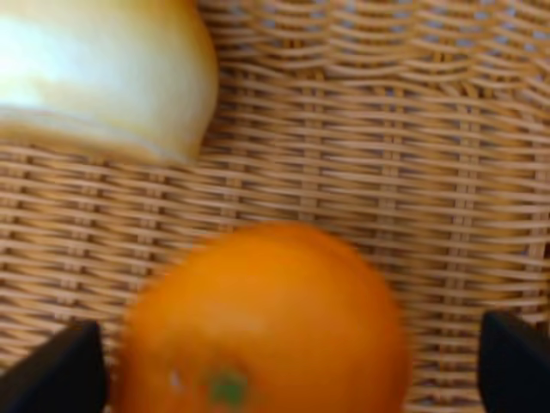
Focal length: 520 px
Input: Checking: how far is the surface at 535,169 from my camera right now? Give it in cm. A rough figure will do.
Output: 18 centimetres
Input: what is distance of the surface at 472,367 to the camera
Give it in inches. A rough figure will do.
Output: 7 inches
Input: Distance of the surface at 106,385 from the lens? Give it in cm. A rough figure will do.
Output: 12 centimetres
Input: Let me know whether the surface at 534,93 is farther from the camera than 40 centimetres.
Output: no
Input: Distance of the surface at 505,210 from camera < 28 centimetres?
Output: yes
